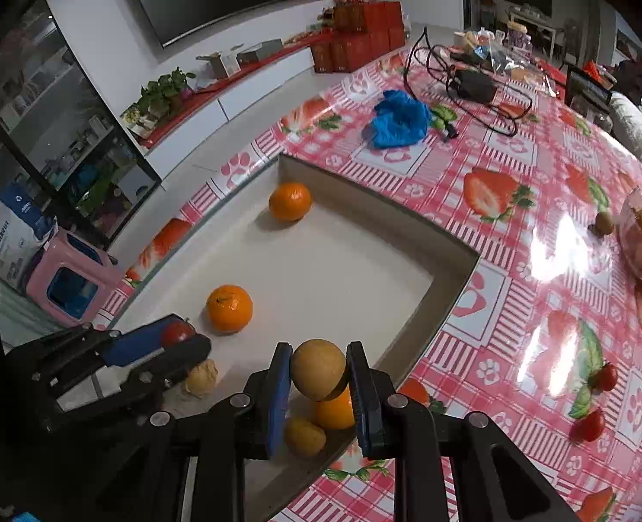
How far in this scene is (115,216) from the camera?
1107mm

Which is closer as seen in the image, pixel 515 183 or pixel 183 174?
pixel 515 183

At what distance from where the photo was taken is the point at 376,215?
21.3 cm

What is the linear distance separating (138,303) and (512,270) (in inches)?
12.93

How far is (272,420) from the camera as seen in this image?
68 mm

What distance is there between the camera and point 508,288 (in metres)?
0.173

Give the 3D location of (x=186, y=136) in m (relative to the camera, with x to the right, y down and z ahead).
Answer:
(-0.743, -0.712, 1.246)

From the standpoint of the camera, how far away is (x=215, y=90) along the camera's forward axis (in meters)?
1.257

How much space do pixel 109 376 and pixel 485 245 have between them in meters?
0.367

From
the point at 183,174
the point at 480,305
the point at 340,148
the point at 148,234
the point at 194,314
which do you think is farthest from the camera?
the point at 183,174

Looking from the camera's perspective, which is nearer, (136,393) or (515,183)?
(136,393)

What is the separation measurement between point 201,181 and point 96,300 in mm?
766

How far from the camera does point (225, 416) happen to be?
6.4cm

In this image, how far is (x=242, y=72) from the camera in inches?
52.89

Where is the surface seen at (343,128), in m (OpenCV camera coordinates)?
(0.029, -0.171, 0.314)

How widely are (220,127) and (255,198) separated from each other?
4.864 ft

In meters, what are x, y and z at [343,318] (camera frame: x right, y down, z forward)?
(0.016, 0.041, 0.185)

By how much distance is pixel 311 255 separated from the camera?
21.8cm

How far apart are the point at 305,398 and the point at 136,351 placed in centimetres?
11.3

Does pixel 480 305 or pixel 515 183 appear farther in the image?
pixel 515 183

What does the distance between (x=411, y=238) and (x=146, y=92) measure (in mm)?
1656

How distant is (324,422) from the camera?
5.14 inches

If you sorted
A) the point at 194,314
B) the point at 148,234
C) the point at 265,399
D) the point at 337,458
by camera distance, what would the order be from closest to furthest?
the point at 265,399, the point at 337,458, the point at 194,314, the point at 148,234
